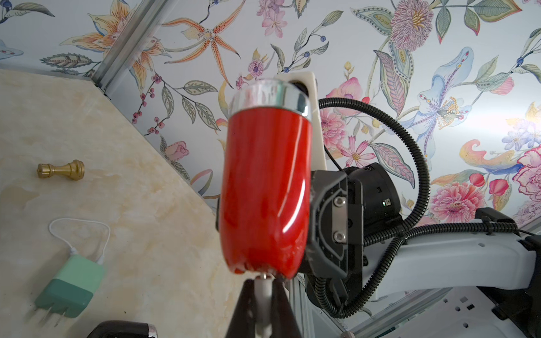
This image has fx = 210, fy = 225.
How distant is the spot at pixel (333, 50) from the spot at pixel (46, 250), in mm?
Roughly 613 mm.
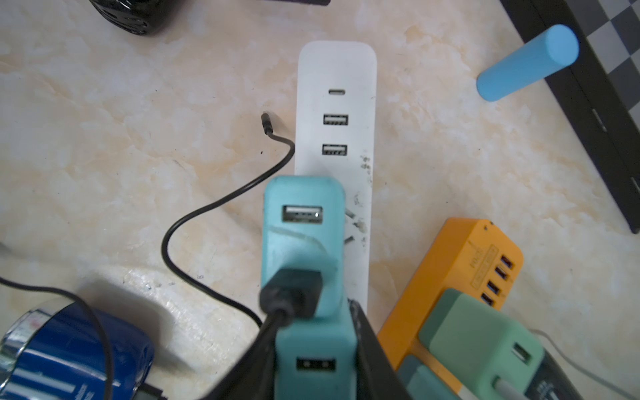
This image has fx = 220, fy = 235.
How distant is the spot at pixel (217, 42) from the spot at pixel (182, 75), in mm?
Roughly 37 mm.
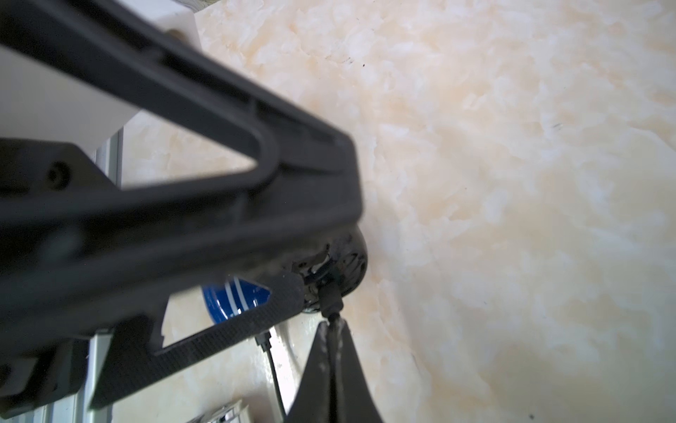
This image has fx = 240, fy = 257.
How distant is the spot at pixel (481, 142) from the spot at pixel (343, 85), in mm?
Roughly 123 mm.
